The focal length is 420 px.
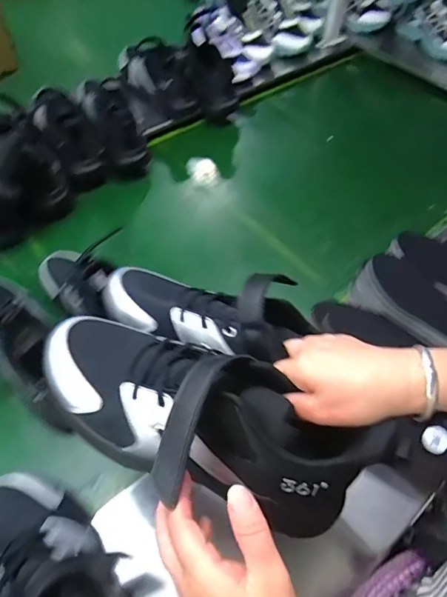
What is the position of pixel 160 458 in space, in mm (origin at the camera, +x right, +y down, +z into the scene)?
(-42, 107, 284)

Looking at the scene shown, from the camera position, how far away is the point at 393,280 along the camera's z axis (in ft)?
1.88

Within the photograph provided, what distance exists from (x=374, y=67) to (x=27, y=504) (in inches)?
45.76

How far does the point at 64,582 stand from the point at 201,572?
6.84 inches

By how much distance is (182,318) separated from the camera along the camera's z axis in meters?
0.40

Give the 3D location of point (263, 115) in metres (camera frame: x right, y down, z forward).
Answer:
(0.097, -0.447, 1.033)

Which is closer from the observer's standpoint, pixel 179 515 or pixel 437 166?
pixel 179 515

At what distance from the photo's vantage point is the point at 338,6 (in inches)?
40.55

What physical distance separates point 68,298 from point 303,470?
404 millimetres

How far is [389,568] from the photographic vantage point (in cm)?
39.7

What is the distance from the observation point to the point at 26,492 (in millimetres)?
436

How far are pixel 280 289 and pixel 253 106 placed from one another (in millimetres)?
526

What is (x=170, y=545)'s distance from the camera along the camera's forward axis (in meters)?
0.27

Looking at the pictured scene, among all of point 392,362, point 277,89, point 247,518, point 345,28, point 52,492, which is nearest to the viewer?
point 247,518

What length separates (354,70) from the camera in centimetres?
104.6

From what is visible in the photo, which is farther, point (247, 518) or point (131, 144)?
point (131, 144)

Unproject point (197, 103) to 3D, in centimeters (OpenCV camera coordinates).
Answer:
(-5.3, -39.6, 86.0)

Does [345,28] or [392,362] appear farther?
[345,28]

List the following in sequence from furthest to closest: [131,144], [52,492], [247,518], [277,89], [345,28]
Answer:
[345,28]
[277,89]
[131,144]
[52,492]
[247,518]

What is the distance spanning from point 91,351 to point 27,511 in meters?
0.20

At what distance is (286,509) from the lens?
0.33 m

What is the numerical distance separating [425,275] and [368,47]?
806 millimetres

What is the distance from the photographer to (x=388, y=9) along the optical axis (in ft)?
3.49
